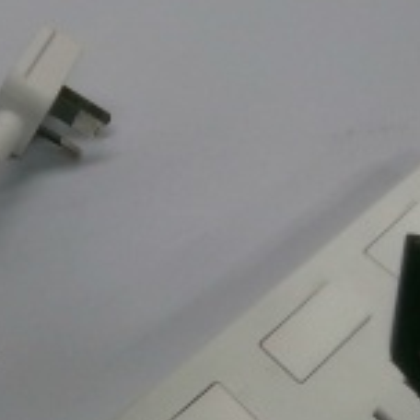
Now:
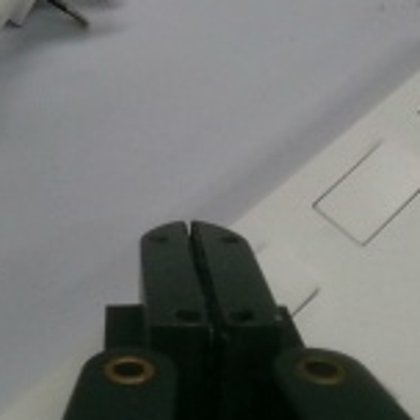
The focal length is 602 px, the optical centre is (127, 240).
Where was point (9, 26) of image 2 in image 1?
[11, 157]
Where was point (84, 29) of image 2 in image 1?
[76, 158]
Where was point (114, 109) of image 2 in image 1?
[99, 235]
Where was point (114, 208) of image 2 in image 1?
[92, 331]
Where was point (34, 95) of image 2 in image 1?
[28, 222]
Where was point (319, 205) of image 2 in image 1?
[264, 344]
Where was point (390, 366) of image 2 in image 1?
out of view
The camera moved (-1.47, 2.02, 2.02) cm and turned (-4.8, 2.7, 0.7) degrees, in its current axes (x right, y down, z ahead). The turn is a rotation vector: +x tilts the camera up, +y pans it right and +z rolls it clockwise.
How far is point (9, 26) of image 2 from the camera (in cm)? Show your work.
Match in image 1: (11, 157)
Lens distortion: small
With the camera's turn undone = (11, 157) rotated by (4.8, -2.7, -0.7) degrees = (-22, 105)
Shift in y = 105 - 26 = 79 px
Pixels from centre = 105 - 240 = -135 px
Depth = (focal length · move down - pixels from centre · move ahead) / shift = (602 · 2.02 - (-135) · 2.02) / 79 = (1216.04 - (-272.7)) / 79 = 1488.74 / 79 = 18.8 cm
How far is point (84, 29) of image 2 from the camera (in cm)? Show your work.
Match in image 1: (76, 158)
Lens distortion: small
With the camera's turn undone = (76, 158) rotated by (4.8, -2.7, -0.7) degrees = (45, 106)
Shift in y = 106 - 29 = 77 px
Pixels from centre = 106 - 240 = -134 px
Depth = (focal length · move down - pixels from centre · move ahead) / shift = (602 · 2.02 - (-134) · 2.02) / 77 = (1216.04 - (-270.68)) / 77 = 1486.72 / 77 = 19.3 cm
